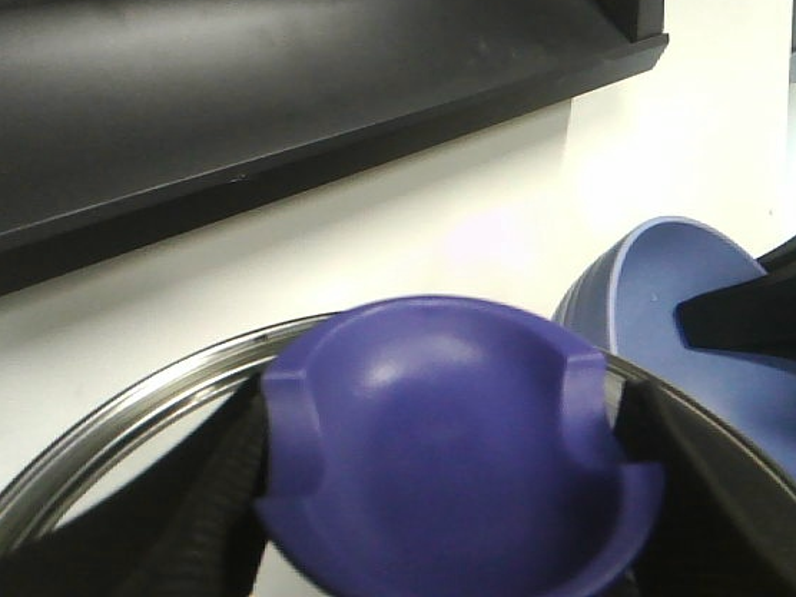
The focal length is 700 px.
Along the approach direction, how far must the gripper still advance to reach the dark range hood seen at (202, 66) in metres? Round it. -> 0.19 meters
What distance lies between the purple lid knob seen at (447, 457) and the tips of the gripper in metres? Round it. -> 0.01 meters
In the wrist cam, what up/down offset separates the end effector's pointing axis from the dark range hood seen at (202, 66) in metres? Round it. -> up 0.03 meters
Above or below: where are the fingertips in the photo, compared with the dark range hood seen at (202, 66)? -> below
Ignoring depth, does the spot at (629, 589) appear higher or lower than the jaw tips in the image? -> lower
